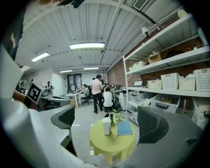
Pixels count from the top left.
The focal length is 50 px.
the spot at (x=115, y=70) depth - 352 centimetres.
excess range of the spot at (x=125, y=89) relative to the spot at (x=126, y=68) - 43 centimetres.
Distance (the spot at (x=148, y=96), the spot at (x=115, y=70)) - 283 centimetres.
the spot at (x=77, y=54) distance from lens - 205 centimetres.
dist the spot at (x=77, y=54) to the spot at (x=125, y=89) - 270 centimetres.
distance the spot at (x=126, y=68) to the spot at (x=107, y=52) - 157 centimetres.
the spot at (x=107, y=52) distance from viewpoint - 235 centimetres.
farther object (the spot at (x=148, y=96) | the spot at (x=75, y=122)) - The spot at (x=75, y=122).
